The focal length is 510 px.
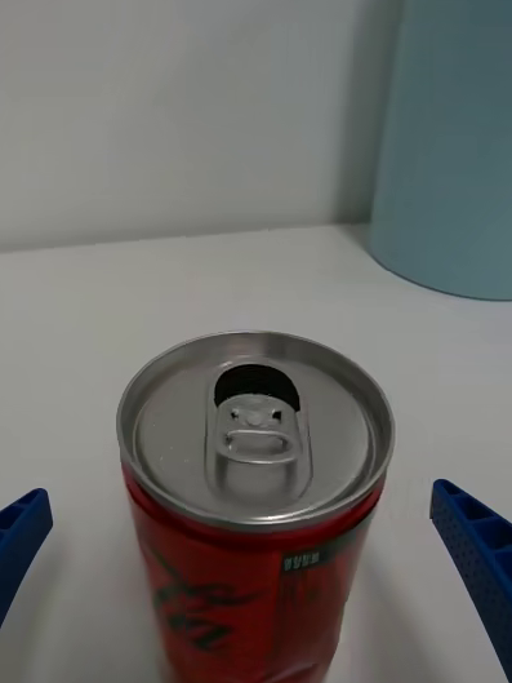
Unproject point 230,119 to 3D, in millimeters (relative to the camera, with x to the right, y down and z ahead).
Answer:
(-19, -164, 378)

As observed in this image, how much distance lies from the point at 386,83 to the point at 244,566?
39.9cm

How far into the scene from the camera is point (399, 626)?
0.154 metres

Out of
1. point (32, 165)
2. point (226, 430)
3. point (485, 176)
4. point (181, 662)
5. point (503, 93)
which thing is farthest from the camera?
point (32, 165)

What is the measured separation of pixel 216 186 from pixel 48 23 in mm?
151

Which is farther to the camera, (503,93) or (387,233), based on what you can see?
(387,233)

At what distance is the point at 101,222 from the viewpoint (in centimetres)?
39.6

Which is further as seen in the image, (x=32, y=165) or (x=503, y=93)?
(x=32, y=165)

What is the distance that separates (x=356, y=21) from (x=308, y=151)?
0.301 ft

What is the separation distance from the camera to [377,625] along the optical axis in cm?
15.4

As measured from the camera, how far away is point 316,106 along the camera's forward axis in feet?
1.274

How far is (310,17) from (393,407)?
27.9 cm

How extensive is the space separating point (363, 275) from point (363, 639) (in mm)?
262

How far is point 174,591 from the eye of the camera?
0.316 ft

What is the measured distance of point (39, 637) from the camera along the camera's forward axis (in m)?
0.147

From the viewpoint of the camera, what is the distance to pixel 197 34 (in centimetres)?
34.3

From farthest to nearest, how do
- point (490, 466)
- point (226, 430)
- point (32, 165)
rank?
point (32, 165) > point (490, 466) > point (226, 430)

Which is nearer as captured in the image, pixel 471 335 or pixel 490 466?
pixel 490 466

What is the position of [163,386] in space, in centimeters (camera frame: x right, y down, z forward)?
(-2.0, 1.0, 10.7)

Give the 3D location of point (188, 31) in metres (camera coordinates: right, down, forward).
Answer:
(-0.045, -0.206, 0.340)

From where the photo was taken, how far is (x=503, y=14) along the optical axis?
0.857 ft

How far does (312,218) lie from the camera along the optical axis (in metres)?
0.440

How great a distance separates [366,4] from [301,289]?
20.5cm
